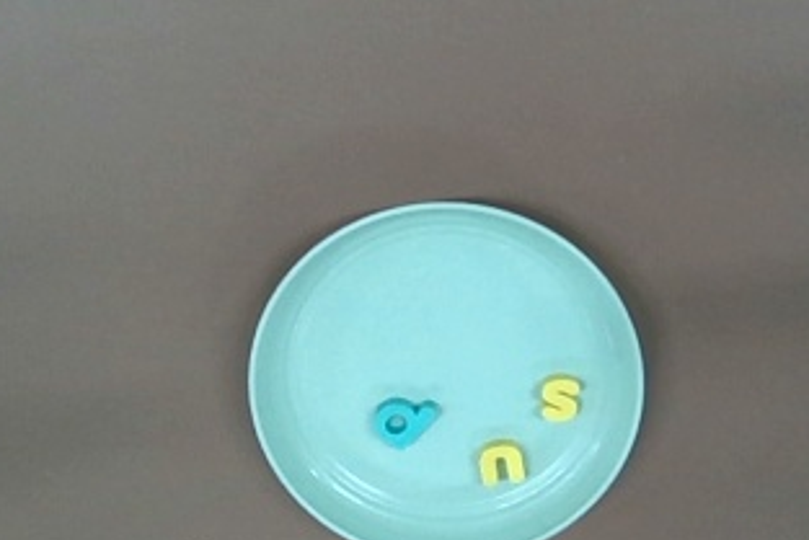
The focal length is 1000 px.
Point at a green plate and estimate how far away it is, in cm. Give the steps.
Location: (440, 321)
Edge pixels: (249, 383), (644, 383)
Size in pixels = 644 − 249 = 395 px
True size ≈ 19.9 cm
Depth = focal length × true size / size in pixels = 1000 × 19.9 / 395 = 50.4 cm
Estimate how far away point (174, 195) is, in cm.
49.4
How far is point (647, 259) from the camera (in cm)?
50.4
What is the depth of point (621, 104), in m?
0.478
